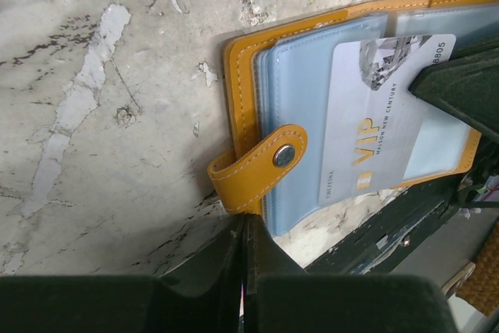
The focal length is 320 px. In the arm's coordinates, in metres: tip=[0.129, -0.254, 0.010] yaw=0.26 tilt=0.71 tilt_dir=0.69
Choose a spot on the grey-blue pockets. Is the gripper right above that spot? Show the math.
Grey-blue pockets: at (299, 81)
Spot straight below the gripper: (243, 217)
Error right in the picture ≈ 0.020 m
Error up in the picture ≈ 0.063 m
Picture right, in the arm's axes = (cos(yaw), sin(yaw)) = (cos(0.26), sin(0.26)) = (0.966, 0.257)
Picture up, in the arm's axes = (-sin(yaw), cos(yaw)) = (-0.257, 0.966)
Move = error right * picture right + error up * picture up = 0.020 * (0.966, 0.257) + 0.063 * (-0.257, 0.966) = (0.003, 0.066) m
Target = tip + move = (0.129, -0.254) + (0.003, 0.066) = (0.132, -0.188) m
Distance to move = sqrt(0.003^2 + 0.066^2) = 0.066 m
Lined up (within 0.02 m)? 0.066 >= 0.02, so no
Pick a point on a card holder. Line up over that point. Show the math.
Card holder: at (239, 95)
Spot straight below the gripper: (243, 217)
Error right in the picture ≈ -0.004 m
Error up in the picture ≈ 0.061 m
Picture right, in the arm's axes = (cos(yaw), sin(yaw)) = (cos(0.26), sin(0.26)) = (0.966, 0.257)
Picture up, in the arm's axes = (-sin(yaw), cos(yaw)) = (-0.257, 0.966)
Move = error right * picture right + error up * picture up = -0.004 * (0.966, 0.257) + 0.061 * (-0.257, 0.966) = (-0.020, 0.058) m
Target = tip + move = (0.129, -0.254) + (-0.020, 0.058) = (0.109, -0.196) m
Distance to move = sqrt((-0.020)^2 + 0.058^2) = 0.061 m
Already lined up (within 0.02 m)? 0.061 >= 0.02, so no
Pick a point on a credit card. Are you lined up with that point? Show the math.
Credit card: at (376, 125)
Spot straight below the gripper: (243, 217)
Error right in the picture ≈ 0.068 m
Error up in the picture ≈ 0.035 m
Picture right, in the arm's axes = (cos(yaw), sin(yaw)) = (cos(0.26), sin(0.26)) = (0.966, 0.257)
Picture up, in the arm's axes = (-sin(yaw), cos(yaw)) = (-0.257, 0.966)
Move = error right * picture right + error up * picture up = 0.068 * (0.966, 0.257) + 0.035 * (-0.257, 0.966) = (0.057, 0.051) m
Target = tip + move = (0.129, -0.254) + (0.057, 0.051) = (0.186, -0.203) m
Distance to move = sqrt(0.057^2 + 0.051^2) = 0.076 m
Lined up (within 0.02 m)? 0.076 >= 0.02, so no
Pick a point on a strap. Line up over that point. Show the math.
Strap: at (255, 167)
Spot straight below the gripper: (243, 217)
Error right in the picture ≈ -0.007 m, after correcting for the viewing angle (in raw pixels, the point is right of the landing spot)
Error up in the picture ≈ 0.039 m
Picture right, in the arm's axes = (cos(yaw), sin(yaw)) = (cos(0.26), sin(0.26)) = (0.966, 0.257)
Picture up, in the arm's axes = (-sin(yaw), cos(yaw)) = (-0.257, 0.966)
Move = error right * picture right + error up * picture up = -0.007 * (0.966, 0.257) + 0.039 * (-0.257, 0.966) = (-0.017, 0.036) m
Target = tip + move = (0.129, -0.254) + (-0.017, 0.036) = (0.112, -0.218) m
Distance to move = sqrt((-0.017)^2 + 0.036^2) = 0.040 m
Already lined up (within 0.02 m)? 0.040 >= 0.02, so no
